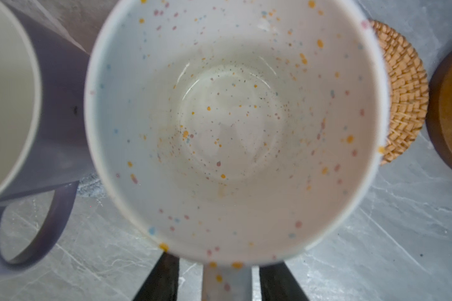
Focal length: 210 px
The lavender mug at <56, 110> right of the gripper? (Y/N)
N

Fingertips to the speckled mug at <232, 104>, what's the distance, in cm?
9.0 cm

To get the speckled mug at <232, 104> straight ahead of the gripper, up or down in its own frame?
up

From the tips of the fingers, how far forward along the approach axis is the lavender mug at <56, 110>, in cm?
1.8 cm

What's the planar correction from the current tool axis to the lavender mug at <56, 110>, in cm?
left 6.7 cm / up 5.7 cm

